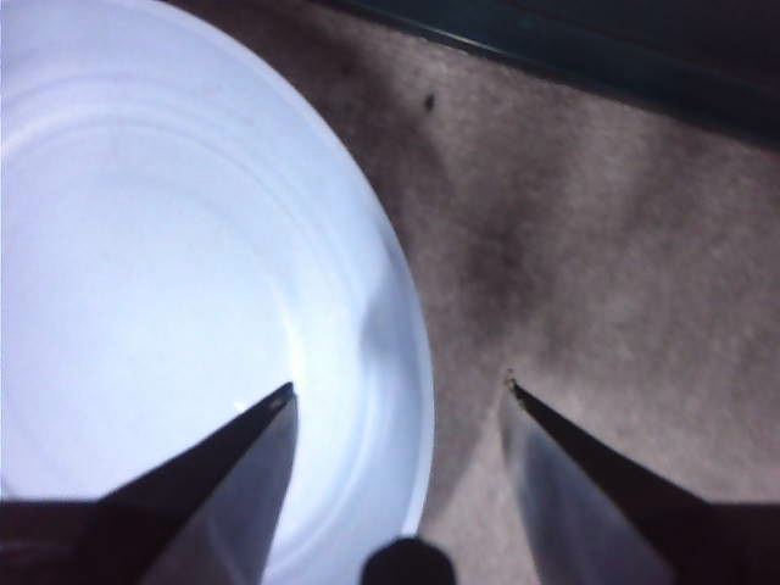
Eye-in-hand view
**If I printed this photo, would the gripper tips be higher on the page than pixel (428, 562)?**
Yes.

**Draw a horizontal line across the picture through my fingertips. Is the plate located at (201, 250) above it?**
Yes.

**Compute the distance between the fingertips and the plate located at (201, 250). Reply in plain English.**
My estimate: 0.075 m.

